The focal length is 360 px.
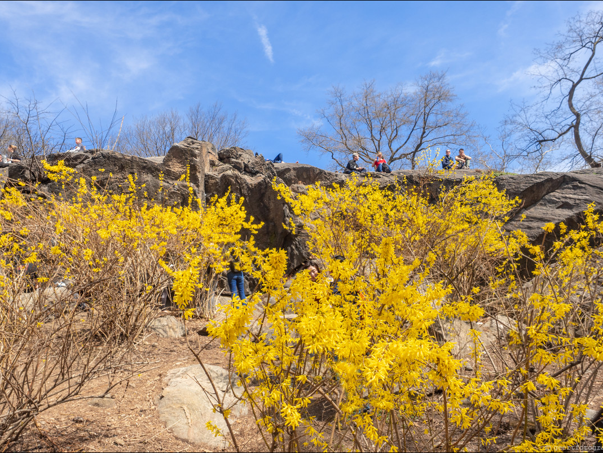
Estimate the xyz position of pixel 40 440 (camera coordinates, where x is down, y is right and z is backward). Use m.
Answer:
(1.80, -2.20, -3.07)

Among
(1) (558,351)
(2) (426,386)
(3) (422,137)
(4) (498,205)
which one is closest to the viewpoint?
(2) (426,386)

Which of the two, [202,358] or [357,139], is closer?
[202,358]

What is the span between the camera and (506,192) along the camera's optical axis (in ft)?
34.9

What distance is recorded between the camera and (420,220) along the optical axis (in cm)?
616

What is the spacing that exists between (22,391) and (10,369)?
0.18 metres

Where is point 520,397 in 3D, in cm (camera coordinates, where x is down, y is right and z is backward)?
(156, 201, -332)

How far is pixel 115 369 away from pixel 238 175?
7162 millimetres

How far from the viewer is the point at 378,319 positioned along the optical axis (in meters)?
2.21

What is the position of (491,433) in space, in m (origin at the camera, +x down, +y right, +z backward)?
(2.04, 1.87, -3.57)

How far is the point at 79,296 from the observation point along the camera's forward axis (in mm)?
3315

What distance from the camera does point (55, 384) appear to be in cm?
290

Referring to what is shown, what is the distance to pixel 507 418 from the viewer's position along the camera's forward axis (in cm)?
376

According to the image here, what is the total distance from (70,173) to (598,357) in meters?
7.92

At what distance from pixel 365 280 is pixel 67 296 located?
2.62 metres

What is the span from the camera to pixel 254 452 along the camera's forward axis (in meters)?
3.29

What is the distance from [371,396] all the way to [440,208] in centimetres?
599

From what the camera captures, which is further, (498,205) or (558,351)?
(498,205)

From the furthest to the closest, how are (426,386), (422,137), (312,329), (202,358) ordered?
(422,137), (202,358), (426,386), (312,329)

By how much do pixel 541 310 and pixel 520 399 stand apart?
760 millimetres

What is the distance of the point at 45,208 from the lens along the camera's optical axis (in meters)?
5.61

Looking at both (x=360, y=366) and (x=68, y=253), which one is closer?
(x=360, y=366)

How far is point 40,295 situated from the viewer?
9.72 feet
